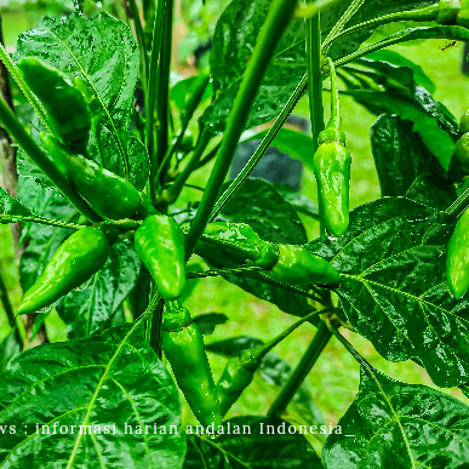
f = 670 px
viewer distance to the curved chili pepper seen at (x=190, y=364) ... 23 centimetres
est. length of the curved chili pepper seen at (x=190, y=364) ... 5 centimetres
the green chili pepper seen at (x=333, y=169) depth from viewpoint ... 23 centimetres
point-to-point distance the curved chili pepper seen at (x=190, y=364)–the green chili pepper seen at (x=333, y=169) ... 8 centimetres
